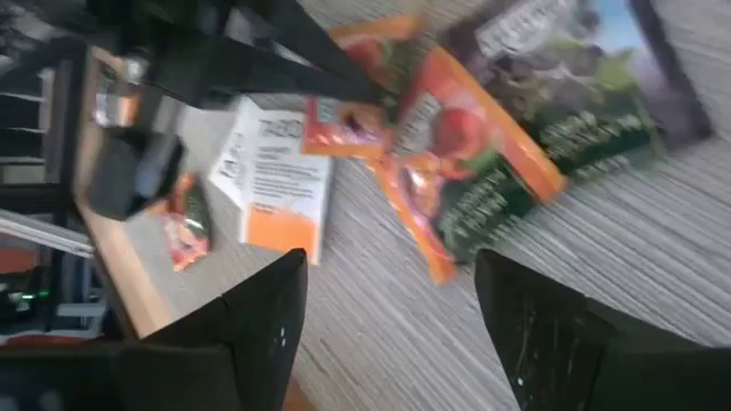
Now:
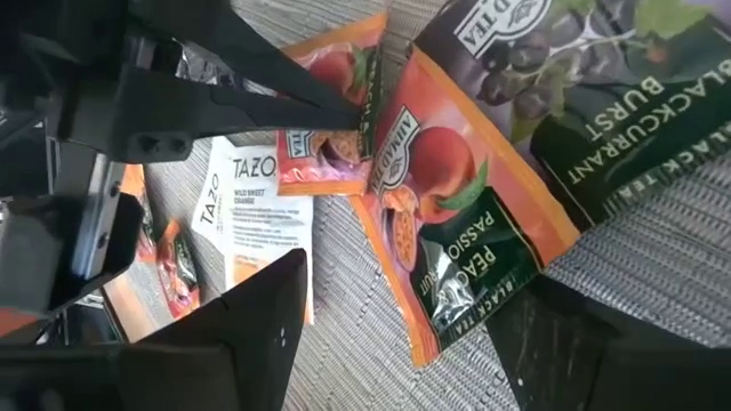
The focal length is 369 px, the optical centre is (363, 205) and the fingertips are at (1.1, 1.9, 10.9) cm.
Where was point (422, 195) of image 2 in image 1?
[443, 158]
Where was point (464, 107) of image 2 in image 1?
[479, 95]
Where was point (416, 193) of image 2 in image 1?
[438, 156]
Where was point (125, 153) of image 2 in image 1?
[200, 100]
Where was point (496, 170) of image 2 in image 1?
[505, 142]
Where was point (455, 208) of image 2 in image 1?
[471, 168]
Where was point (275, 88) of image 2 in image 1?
[311, 60]
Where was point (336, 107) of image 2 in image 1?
[363, 84]
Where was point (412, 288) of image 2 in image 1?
[431, 229]
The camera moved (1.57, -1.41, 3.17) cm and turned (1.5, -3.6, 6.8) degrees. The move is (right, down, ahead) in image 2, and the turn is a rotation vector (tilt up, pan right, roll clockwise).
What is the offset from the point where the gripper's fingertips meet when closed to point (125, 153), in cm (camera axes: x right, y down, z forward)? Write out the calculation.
Match in image 1: (200, 100)
Lens distortion: small
Without the rotation = (200, 100) rotated by (-1.5, 3.6, -6.8) degrees = (218, 131)
Parallax in x = 218 - 125 = 93 px
Pixels from centre = 218 - 363 = -145 px
Depth = (focal length * move right - pixels from centre * move ahead) / parallax = (369 * 1.57 - (-145) * 3.17) / 93 = (579.33 - (-459.65)) / 93 = 1038.98 / 93 = 11.2 cm
Right of the camera = (x - centre x) * depth / focal length = (125 - 363) * 11.2 / 369 = -7.2 cm
Down from the camera = (y - centre y) * depth / focal length = (153 - 205) * 11.2 / 369 = -1.6 cm
Offset = (right, down, depth) - fingertips = (-7.2, -1.6, 11.2) - (1.1, 1.9, 10.9) = (-8.3, -3.5, 0.3) cm
Would the fingertips close on that exact spot? no
